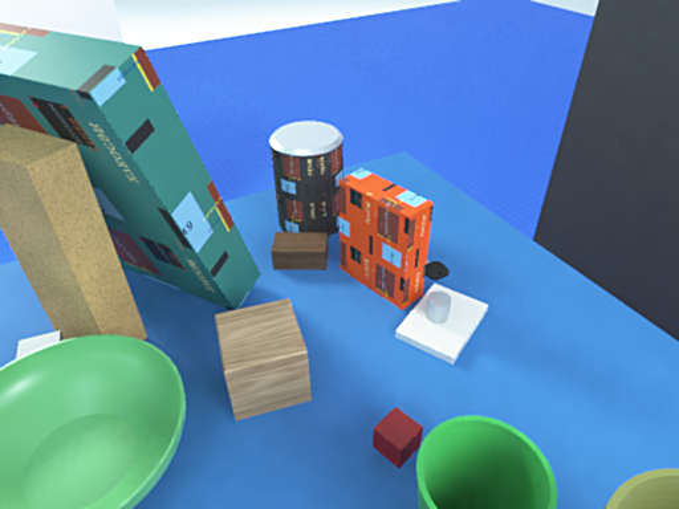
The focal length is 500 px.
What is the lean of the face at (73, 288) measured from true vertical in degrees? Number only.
1
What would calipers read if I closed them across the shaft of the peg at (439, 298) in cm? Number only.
2.0
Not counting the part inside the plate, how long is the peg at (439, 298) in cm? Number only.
2.1
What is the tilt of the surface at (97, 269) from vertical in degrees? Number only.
0
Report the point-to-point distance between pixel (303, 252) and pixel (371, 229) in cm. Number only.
8.8
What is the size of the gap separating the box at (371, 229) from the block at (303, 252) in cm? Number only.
1.4
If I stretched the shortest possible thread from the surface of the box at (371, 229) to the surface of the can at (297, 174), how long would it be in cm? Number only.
4.6
